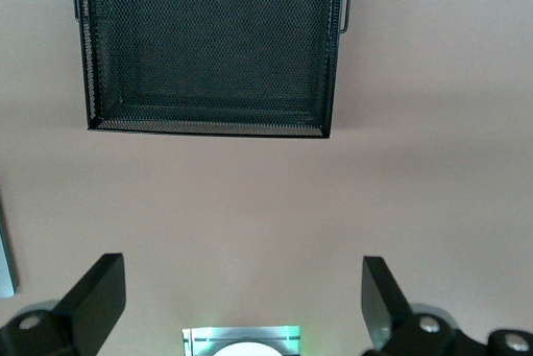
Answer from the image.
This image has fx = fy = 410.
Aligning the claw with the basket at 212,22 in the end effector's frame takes 54 millimeters to the left and 132 millimeters up.
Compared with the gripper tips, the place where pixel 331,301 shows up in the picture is lower.
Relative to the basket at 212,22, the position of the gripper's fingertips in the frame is lower.
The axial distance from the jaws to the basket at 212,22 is 299 millimeters.
